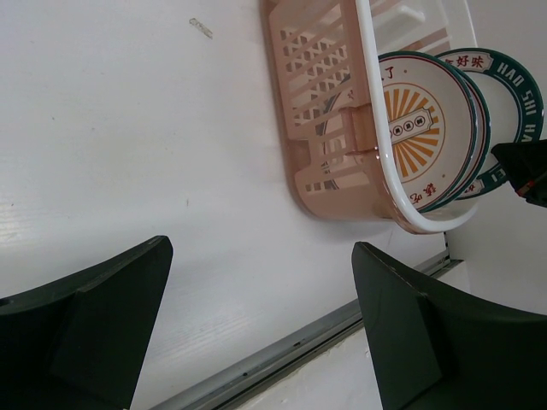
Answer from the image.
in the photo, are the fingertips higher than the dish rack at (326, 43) nope
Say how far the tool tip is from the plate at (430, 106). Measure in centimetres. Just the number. 32.8
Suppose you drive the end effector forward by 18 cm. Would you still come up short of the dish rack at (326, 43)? yep
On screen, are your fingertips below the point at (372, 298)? nope
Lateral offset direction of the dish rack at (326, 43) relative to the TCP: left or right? right
